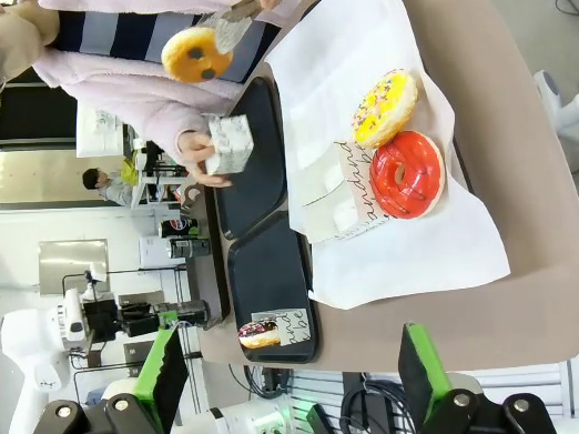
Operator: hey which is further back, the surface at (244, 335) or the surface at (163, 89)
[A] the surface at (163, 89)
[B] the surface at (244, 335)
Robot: A
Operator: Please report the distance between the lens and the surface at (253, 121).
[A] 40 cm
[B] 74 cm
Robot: B
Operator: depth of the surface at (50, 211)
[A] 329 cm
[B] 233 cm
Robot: A
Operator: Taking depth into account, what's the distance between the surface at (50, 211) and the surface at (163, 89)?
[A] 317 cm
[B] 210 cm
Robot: A
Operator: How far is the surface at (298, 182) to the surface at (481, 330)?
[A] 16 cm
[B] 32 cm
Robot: B
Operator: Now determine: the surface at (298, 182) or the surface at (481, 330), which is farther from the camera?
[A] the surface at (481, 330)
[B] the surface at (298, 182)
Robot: B
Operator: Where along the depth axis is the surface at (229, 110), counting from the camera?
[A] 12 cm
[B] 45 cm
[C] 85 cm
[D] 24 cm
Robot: C
